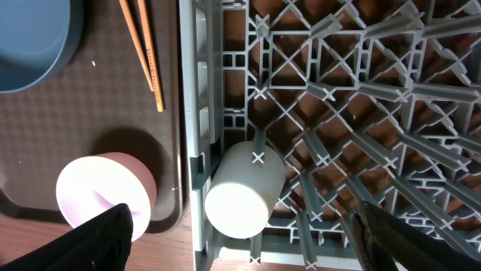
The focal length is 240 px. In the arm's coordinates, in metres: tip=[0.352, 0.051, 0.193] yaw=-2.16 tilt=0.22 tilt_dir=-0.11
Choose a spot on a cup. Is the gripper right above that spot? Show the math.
Cup: at (240, 191)
Where the gripper would land: (256, 126)
Offset right in the image ≈ -0.009 m
Offset up in the image ≈ -0.041 m
Image right, in the arm's axes = (cos(yaw), sin(yaw)) = (cos(-2.16), sin(-2.16)) = (-0.556, -0.831)
Image up, in the arm's axes = (-sin(yaw), cos(yaw)) = (0.831, -0.556)
Move = offset right × image right + offset up × image up = -0.009 × (-0.556, -0.831) + (-0.041) × (0.831, -0.556) = (-0.029, 0.030) m
Goal = tip + move = (0.352, 0.051) + (-0.029, 0.030) = (0.323, 0.081) m
Length of the move = √((-0.029)² + 0.030²) = 0.042 m
Lined up (within 0.02 m)? 0.042 ≥ 0.02, so no
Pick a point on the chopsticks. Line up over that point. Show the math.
Chopsticks: at (152, 56)
Where the gripper would land: (256, 126)
Offset right in the image ≈ -0.118 m
Offset up in the image ≈ 0.076 m
Image right, in the arm's axes = (cos(yaw), sin(yaw)) = (cos(-2.16), sin(-2.16)) = (-0.556, -0.831)
Image up, in the arm's axes = (-sin(yaw), cos(yaw)) = (0.831, -0.556)
Move = offset right × image right + offset up × image up = -0.118 × (-0.556, -0.831) + 0.076 × (0.831, -0.556) = (0.129, 0.056) m
Goal = tip + move = (0.352, 0.051) + (0.129, 0.056) = (0.481, 0.107) m
Length of the move = √(0.129² + 0.056²) = 0.141 m
Lined up before the move (within 0.02 m)? 0.141 ≥ 0.02, so no
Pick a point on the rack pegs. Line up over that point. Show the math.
Rack pegs: at (373, 149)
Where the gripper would land: (256, 126)
Offset right in the image ≈ 0.115 m
Offset up in the image ≈ -0.012 m
Image right, in the arm's axes = (cos(yaw), sin(yaw)) = (cos(-2.16), sin(-2.16)) = (-0.556, -0.831)
Image up, in the arm's axes = (-sin(yaw), cos(yaw)) = (0.831, -0.556)
Move = offset right × image right + offset up × image up = 0.115 × (-0.556, -0.831) + (-0.012) × (0.831, -0.556) = (-0.074, -0.089) m
Goal = tip + move = (0.352, 0.051) + (-0.074, -0.089) = (0.278, -0.038) m
Length of the move = √((-0.074)² + (-0.089)²) = 0.116 m
Lined up before the move (within 0.02 m)? 0.116 ≥ 0.02, so no
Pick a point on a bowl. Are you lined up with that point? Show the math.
Bowl: at (101, 191)
Where the gripper would land: (256, 126)
Offset right in the image ≈ -0.208 m
Offset up in the image ≈ -0.098 m
Image right, in the arm's axes = (cos(yaw), sin(yaw)) = (cos(-2.16), sin(-2.16)) = (-0.556, -0.831)
Image up, in the arm's axes = (-sin(yaw), cos(yaw)) = (0.831, -0.556)
Move = offset right × image right + offset up × image up = -0.208 × (-0.556, -0.831) + (-0.098) × (0.831, -0.556) = (0.034, 0.227) m
Goal = tip + move = (0.352, 0.051) + (0.034, 0.227) = (0.386, 0.278) m
Length of the move = √(0.034² + 0.227²) = 0.230 m
Lined up (within 0.02 m)? 0.230 ≥ 0.02, so no
